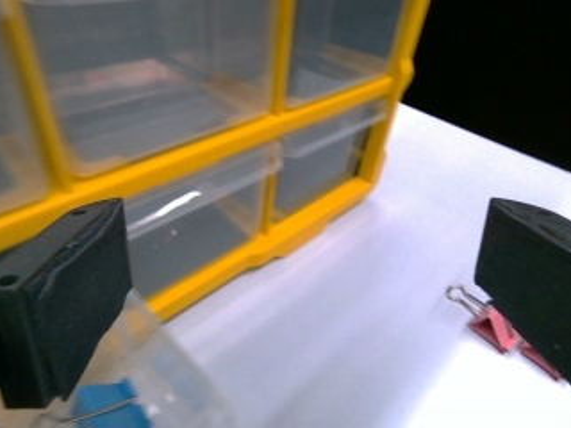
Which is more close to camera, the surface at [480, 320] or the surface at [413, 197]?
the surface at [480, 320]
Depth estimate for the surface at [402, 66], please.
~0.292 m
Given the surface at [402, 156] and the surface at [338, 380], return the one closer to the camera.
the surface at [338, 380]
